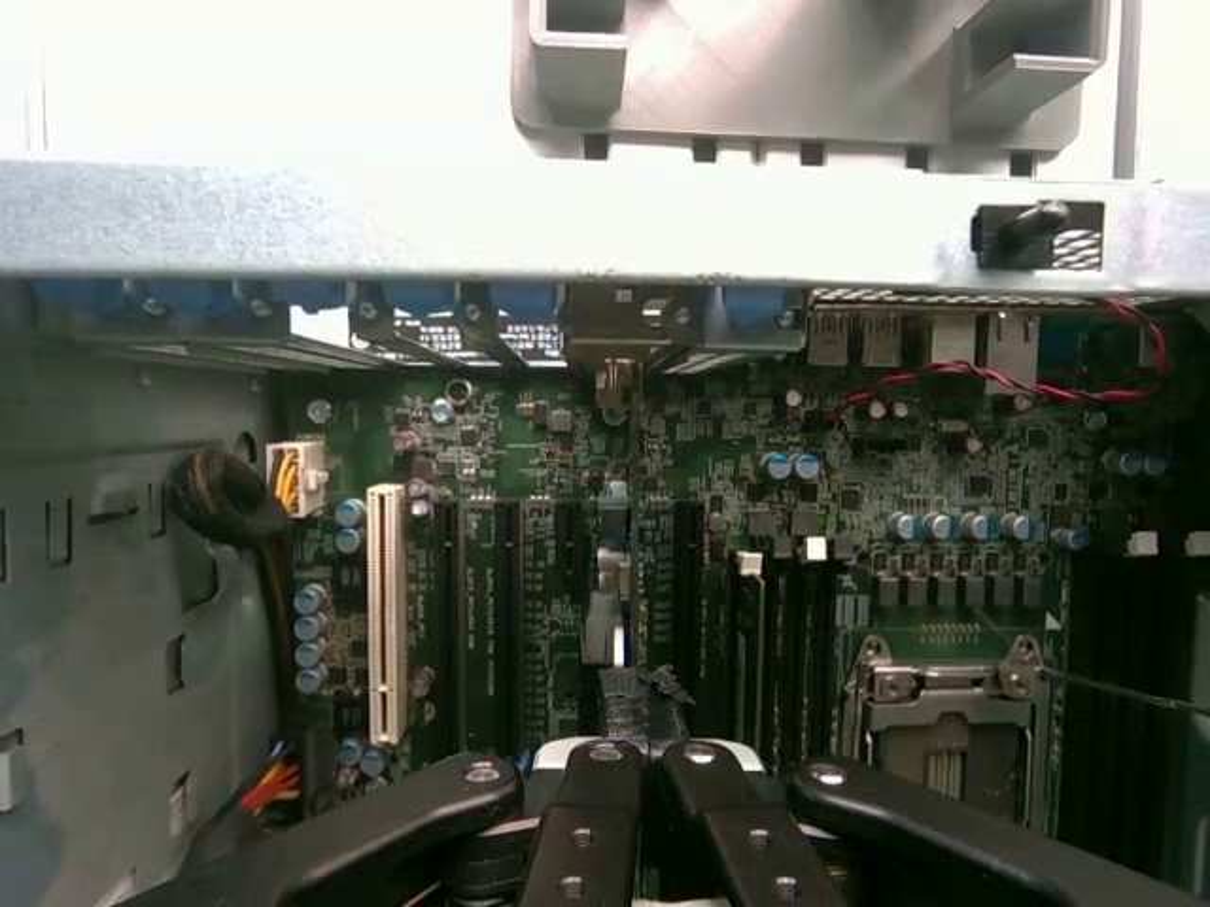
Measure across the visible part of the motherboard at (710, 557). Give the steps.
Physical span: about 27.2 cm
Edge pixels: (296, 537), (1067, 575)
Span in the image = sqrt((1067 - 296)^2 + (575 - 537)^2) = 772 px
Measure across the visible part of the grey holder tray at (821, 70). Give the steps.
Physical span: about 18.7 cm
Edge pixels: (513, 75), (1086, 75)
Span in the image = 1086 - 513 = 573 px
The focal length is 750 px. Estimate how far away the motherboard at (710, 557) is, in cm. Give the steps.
Depth = focal length * physical span / span in the image = 750 * 27.2 / 772 = 26.4 cm
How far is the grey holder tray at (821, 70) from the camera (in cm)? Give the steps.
Depth = focal length * physical span / span in the image = 750 * 18.7 / 573 = 24.5 cm
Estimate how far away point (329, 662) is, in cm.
25.7
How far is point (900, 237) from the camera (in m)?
0.106
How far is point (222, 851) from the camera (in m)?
0.199
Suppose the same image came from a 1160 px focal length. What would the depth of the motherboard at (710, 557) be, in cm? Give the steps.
Depth = focal length * physical span / span in the image = 1160 * 27.2 / 772 = 40.9 cm
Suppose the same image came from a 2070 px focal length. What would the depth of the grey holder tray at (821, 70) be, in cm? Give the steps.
Depth = focal length * physical span / span in the image = 2070 * 18.7 / 573 = 67.6 cm
